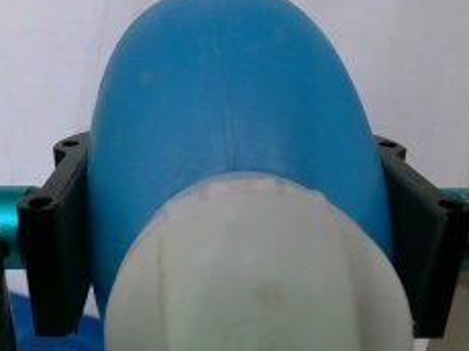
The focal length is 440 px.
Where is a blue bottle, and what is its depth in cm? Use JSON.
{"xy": [233, 115], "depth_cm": 8.0}
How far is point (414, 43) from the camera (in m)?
0.321
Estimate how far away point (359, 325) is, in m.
0.056
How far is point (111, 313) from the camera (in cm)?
6.2
